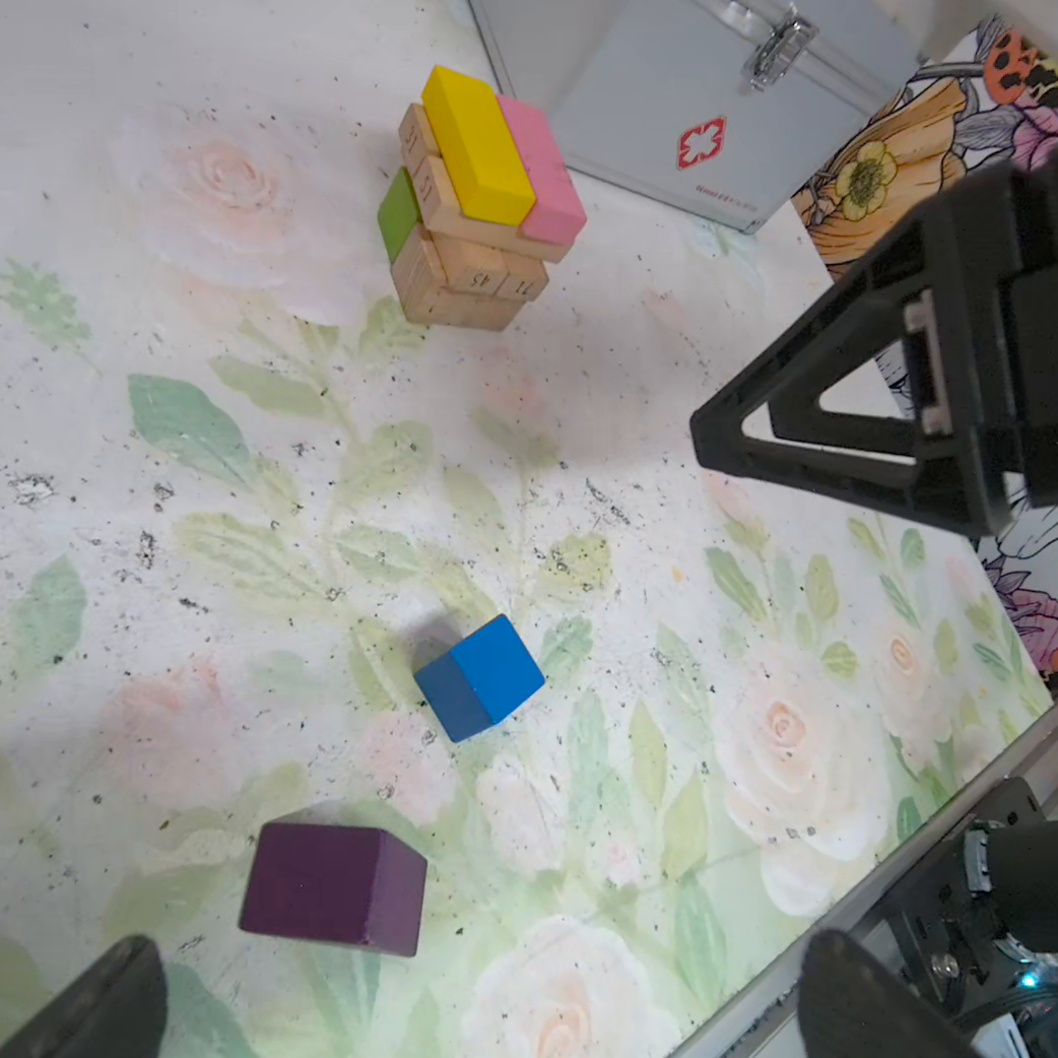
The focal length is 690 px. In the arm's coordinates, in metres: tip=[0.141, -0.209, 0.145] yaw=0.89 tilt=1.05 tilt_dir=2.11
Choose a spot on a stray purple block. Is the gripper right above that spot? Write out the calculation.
Stray purple block: at (332, 881)
Spot straight below the gripper: (239, 982)
Error right in the picture: about 0.017 m
Error up in the picture: about 0.024 m
Picture right, in the arm's axes = (cos(yaw), sin(yaw)) = (cos(0.89), sin(0.89)) = (0.629, 0.777)
Picture up, in the arm's axes = (-sin(yaw), cos(yaw)) = (-0.777, 0.629)
Move = error right * picture right + error up * picture up = 0.017 * (0.629, 0.777) + 0.024 * (-0.777, 0.629) = (-0.008, 0.028) m
New position = tip + move = (0.141, -0.209) + (-0.008, 0.028) = (0.133, -0.181) m
Distance to move = sqrt((-0.008)^2 + 0.028^2) = 0.029 m
Lined up (within 0.02 m)? 0.029 >= 0.02, so no
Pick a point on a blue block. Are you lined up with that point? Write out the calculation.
Blue block: at (481, 678)
Spot straight below the gripper: (239, 982)
Error right in the picture: about 0.061 m
Error up in the picture: about 0.088 m
Picture right, in the arm's axes = (cos(yaw), sin(yaw)) = (cos(0.89), sin(0.89)) = (0.629, 0.777)
Picture up, in the arm's axes = (-sin(yaw), cos(yaw)) = (-0.777, 0.629)
Move = error right * picture right + error up * picture up = 0.061 * (0.629, 0.777) + 0.088 * (-0.777, 0.629) = (-0.030, 0.103) m
New position = tip + move = (0.141, -0.209) + (-0.030, 0.103) = (0.111, -0.106) m
Distance to move = sqrt((-0.030)^2 + 0.103^2) = 0.107 m
Lined up (within 0.02 m)? 0.107 >= 0.02, so no
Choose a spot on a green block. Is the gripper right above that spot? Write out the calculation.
Green block: at (400, 217)
Spot straight below the gripper: (239, 982)
Error right in the picture: about 0.022 m
Error up in the picture: about 0.301 m
Picture right, in the arm's axes = (cos(yaw), sin(yaw)) = (cos(0.89), sin(0.89)) = (0.629, 0.777)
Picture up, in the arm's axes = (-sin(yaw), cos(yaw)) = (-0.777, 0.629)
Move = error right * picture right + error up * picture up = 0.022 * (0.629, 0.777) + 0.301 * (-0.777, 0.629) = (-0.220, 0.206) m
New position = tip + move = (0.141, -0.209) + (-0.220, 0.206) = (-0.079, -0.003) m
Distance to move = sqrt((-0.220)^2 + 0.206^2) = 0.301 m
Lined up (within 0.02 m)? 0.301 >= 0.02, so no
